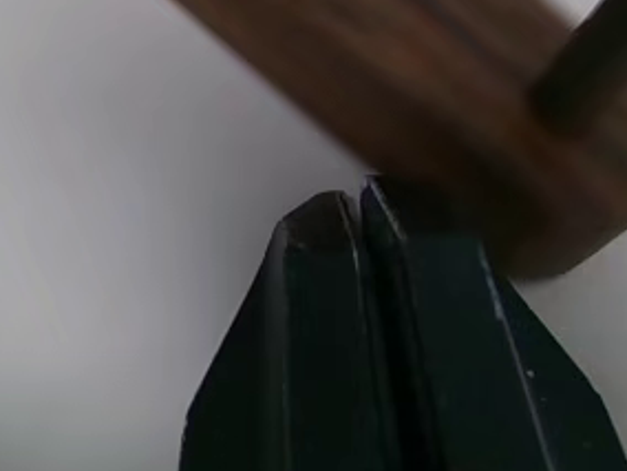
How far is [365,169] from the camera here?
0.366 ft

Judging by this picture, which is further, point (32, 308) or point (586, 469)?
point (32, 308)

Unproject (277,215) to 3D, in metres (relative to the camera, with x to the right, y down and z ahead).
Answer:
(-0.004, -0.002, 0.102)

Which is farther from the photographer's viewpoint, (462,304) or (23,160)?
(23,160)

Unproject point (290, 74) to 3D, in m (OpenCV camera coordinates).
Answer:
(-0.003, -0.021, 0.113)

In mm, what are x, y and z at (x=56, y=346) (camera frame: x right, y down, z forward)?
(-28, 12, 96)

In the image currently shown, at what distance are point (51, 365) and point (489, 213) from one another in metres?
0.054

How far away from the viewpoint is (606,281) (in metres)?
0.104

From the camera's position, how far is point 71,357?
0.313ft

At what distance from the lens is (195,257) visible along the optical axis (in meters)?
0.102

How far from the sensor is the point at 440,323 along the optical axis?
67 mm

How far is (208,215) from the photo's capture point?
103 millimetres

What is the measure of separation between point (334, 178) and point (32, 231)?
36 millimetres

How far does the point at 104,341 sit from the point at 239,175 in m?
0.024

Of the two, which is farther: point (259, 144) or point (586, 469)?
point (259, 144)

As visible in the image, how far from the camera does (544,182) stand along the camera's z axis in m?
0.103

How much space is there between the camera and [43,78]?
105 millimetres

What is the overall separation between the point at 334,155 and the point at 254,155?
11mm

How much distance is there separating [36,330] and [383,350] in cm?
4.6

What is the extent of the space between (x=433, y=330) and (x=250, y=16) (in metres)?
0.060

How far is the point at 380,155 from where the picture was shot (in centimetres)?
11.1
